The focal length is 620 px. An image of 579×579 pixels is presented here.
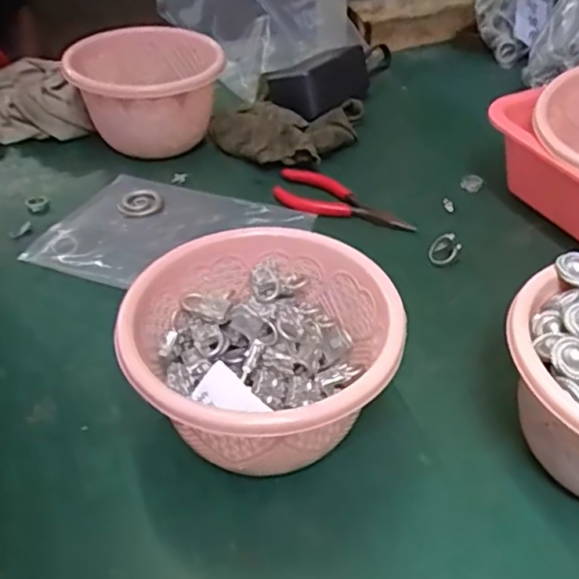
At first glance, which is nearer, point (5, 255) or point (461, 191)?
point (5, 255)

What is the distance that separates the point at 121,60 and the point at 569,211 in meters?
0.448

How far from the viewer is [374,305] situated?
1.176ft

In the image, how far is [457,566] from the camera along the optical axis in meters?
0.316

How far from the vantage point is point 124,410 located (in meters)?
0.386

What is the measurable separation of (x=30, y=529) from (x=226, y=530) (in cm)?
10.5

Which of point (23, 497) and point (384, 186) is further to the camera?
point (384, 186)

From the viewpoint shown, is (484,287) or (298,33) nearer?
(484,287)

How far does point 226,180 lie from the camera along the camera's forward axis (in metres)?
0.587

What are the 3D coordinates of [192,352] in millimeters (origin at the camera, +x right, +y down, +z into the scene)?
(-58, 38, 370)

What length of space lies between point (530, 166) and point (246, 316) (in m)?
0.308

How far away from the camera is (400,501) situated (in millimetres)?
344

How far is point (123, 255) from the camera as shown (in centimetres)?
51.3

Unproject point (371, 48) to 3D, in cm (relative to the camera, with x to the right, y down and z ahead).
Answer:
(9.9, -28.9, 74.7)

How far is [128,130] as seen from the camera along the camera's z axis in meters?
0.593

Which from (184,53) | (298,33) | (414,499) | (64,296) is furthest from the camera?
(298,33)

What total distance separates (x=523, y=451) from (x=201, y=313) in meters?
0.210

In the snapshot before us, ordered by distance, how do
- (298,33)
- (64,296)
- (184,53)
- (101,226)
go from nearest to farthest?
1. (64,296)
2. (101,226)
3. (184,53)
4. (298,33)

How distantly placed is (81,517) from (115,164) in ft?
1.152

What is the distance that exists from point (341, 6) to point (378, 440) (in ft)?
1.885

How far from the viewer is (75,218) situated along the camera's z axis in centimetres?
53.2

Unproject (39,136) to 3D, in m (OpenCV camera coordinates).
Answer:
(-0.247, -0.151, 0.620)

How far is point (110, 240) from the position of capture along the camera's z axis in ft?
1.709
